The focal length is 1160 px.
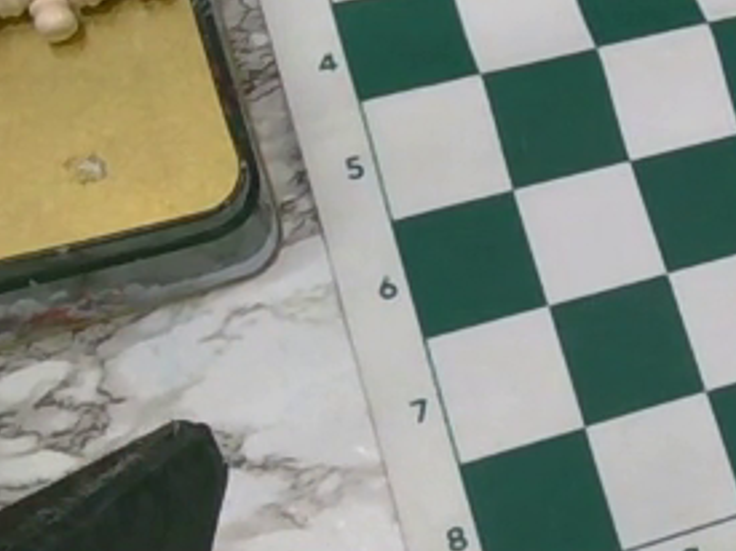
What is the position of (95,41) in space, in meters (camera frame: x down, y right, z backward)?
(-0.069, -0.078, -0.368)

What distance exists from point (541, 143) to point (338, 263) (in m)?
0.071

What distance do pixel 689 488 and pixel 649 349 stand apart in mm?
42

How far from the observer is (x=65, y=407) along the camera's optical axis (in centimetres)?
34.0

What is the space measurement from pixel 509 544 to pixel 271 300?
9.7 centimetres

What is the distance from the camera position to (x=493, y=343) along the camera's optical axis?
33.4 cm

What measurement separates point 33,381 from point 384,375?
95 millimetres

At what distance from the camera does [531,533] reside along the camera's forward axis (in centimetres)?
31.8

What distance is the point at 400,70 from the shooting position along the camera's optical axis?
1.181 ft

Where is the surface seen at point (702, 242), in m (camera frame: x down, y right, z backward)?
(-0.010, 0.100, -0.338)

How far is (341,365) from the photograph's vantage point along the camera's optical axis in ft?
1.107

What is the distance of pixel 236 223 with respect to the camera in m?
0.303

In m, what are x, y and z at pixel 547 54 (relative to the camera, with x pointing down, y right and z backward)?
(-0.069, 0.056, -0.359)

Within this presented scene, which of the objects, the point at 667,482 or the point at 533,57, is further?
the point at 533,57

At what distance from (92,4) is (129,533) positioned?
0.865 feet

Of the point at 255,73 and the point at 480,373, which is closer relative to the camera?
the point at 480,373

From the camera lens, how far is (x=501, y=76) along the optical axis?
0.358 m

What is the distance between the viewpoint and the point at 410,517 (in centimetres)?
32.2

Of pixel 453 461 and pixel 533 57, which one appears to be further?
pixel 533 57

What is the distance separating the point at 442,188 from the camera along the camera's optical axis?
13.71 inches

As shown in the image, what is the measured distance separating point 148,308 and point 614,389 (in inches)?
5.25
